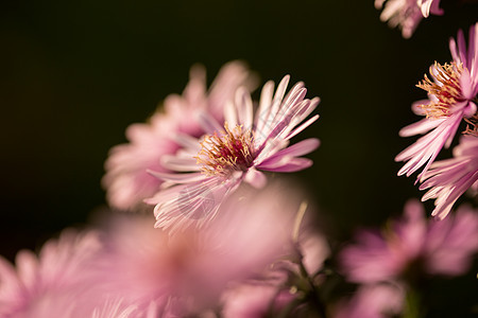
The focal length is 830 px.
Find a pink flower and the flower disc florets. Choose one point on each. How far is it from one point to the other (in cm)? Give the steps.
Pink flower: pixel (195, 252), depth ≈ 15.6 cm
Flower disc florets: pixel (226, 152), depth ≈ 17.5 cm
Offset across the image ≈ 2.0 cm
Depth offset = 17.5 - 15.6 = 1.9 cm
Distance = √(offset across the image² + depth offset²) = √(2.0² + 1.9²) = 2.8 cm
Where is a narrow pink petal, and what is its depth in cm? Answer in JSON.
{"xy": [291, 152], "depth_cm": 14.9}
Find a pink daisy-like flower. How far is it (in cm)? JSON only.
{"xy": [235, 155], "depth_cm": 17.4}
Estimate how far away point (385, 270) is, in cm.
19.7
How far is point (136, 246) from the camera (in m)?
0.179
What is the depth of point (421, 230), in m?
0.201
